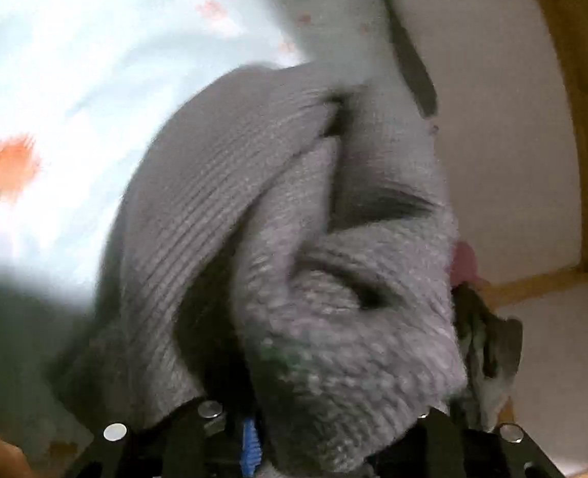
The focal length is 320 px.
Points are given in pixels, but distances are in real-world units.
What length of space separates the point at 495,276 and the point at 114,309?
1.78 m

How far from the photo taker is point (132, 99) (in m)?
0.12

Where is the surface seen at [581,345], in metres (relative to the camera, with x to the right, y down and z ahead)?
(1.332, 0.445, 0.936)

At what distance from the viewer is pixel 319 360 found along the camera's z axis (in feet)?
0.24

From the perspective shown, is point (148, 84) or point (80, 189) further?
point (148, 84)

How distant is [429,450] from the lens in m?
0.06

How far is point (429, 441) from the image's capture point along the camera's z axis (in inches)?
2.40

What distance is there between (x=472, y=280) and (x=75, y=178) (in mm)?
1251

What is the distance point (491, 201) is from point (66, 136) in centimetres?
155.3

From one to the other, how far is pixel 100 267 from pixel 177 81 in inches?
3.97

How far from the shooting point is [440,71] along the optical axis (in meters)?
1.05

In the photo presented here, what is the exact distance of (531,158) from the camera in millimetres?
1089

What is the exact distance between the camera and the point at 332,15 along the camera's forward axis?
0.43m

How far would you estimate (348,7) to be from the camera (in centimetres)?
44.5

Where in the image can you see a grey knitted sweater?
(298,244)

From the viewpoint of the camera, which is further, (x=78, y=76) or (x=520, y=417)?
(x=520, y=417)

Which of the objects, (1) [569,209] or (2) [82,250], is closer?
(2) [82,250]

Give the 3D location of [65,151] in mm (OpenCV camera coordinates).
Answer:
(-92, -38, 99)
